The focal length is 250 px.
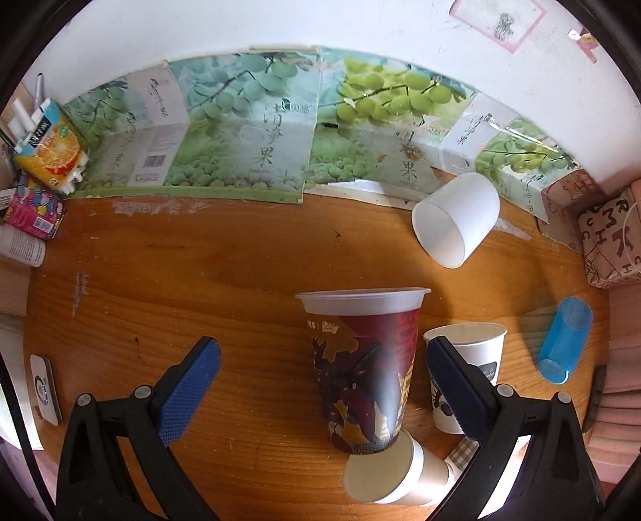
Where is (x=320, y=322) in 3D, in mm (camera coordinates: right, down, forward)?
(0, 31, 138)

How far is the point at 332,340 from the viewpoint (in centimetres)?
13.4

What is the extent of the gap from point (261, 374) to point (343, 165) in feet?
0.693

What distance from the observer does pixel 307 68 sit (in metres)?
0.173

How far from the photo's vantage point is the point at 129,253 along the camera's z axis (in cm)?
19.7

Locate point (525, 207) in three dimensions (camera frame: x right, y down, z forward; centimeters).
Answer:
(29.6, -8.7, 25.8)

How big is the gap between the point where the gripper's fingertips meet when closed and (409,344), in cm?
5.4

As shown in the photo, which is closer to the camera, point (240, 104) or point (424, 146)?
point (240, 104)

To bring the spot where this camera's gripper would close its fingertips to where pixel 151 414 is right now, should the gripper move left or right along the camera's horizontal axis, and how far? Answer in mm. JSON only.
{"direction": "left", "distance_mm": 56}

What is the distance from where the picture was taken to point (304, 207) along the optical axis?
0.734 ft

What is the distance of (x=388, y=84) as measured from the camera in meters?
0.183

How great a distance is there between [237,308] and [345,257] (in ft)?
0.339

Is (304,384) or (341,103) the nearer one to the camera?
(304,384)

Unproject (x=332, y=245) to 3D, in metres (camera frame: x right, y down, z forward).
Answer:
(0.010, -0.020, 0.218)

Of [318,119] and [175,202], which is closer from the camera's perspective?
[175,202]

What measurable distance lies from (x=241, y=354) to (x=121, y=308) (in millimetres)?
137

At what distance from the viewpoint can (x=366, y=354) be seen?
0.127 m

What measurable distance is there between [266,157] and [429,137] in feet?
0.624

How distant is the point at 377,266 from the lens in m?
0.218

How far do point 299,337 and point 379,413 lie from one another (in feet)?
0.304

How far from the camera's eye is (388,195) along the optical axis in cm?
23.3

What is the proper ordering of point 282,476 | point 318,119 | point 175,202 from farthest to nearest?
1. point 318,119
2. point 175,202
3. point 282,476

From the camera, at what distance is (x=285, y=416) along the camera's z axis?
0.181 metres

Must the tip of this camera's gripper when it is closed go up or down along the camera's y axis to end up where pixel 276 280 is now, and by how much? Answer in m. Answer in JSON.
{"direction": "up", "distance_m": 0.024}

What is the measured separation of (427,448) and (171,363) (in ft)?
0.853

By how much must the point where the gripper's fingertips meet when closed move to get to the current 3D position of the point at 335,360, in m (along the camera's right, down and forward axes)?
(0.009, 0.018, 0.003)

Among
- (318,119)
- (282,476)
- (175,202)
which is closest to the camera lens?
(282,476)
